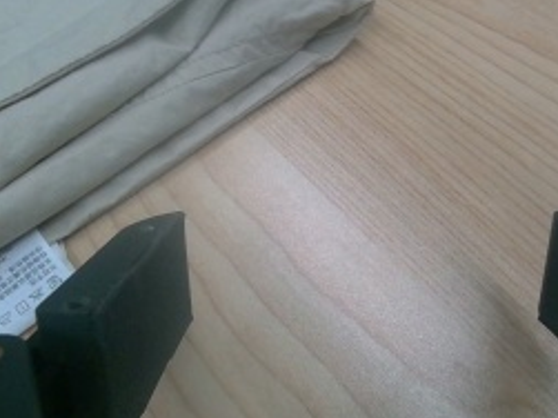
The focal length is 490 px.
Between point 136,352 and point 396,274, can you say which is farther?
point 396,274

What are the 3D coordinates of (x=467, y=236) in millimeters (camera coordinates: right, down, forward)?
(48, 7, 120)

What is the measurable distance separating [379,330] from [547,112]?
8.4cm

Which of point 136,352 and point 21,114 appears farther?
point 21,114

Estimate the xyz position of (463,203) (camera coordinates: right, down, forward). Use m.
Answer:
(0.049, -0.001, 0.124)

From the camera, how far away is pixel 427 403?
102 mm

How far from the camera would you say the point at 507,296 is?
0.111 metres

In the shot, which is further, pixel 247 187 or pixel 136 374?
pixel 247 187

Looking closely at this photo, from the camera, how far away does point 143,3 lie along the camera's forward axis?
13.7cm

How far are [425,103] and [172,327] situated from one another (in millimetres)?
99

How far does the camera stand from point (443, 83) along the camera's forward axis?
14.5 cm

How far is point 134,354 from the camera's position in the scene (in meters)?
0.072

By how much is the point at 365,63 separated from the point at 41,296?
112 millimetres

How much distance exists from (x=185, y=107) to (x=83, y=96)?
0.084ft

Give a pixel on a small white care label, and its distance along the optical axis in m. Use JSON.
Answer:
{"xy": [5, 281], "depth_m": 0.123}

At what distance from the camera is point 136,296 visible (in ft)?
0.240

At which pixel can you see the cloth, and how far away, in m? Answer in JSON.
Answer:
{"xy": [45, 87], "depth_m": 0.128}

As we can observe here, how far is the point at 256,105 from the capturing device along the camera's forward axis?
145 millimetres

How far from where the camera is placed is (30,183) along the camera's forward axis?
124 mm
